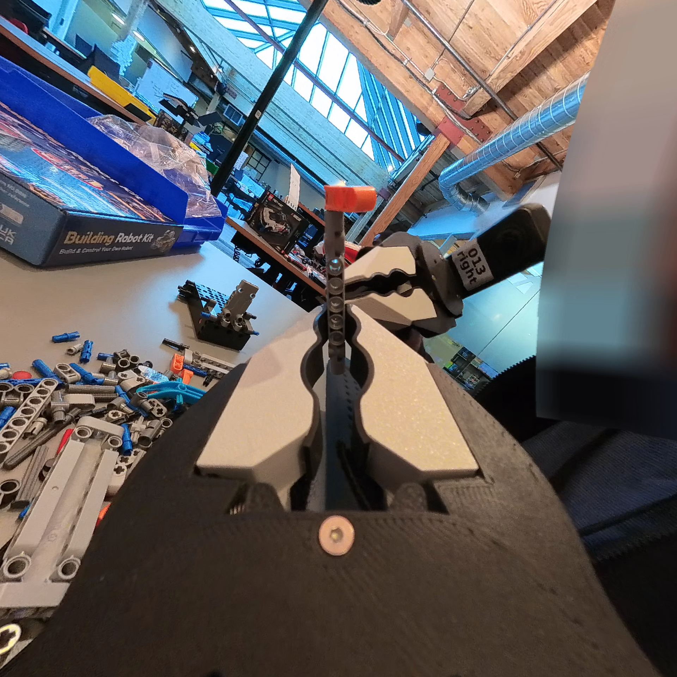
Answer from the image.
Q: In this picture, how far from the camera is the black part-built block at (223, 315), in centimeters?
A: Somewhere near 33.1 centimeters.
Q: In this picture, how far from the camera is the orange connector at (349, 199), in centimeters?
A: Somewhere near 9.7 centimeters.
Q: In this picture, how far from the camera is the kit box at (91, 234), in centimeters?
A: Somewhere near 27.9 centimeters.
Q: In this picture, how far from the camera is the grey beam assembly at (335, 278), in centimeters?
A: Somewhere near 11.2 centimeters.
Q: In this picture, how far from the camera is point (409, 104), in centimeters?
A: Somewhere near 365.4 centimeters.
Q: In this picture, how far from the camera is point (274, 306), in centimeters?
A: Somewhere near 61.4 centimeters.
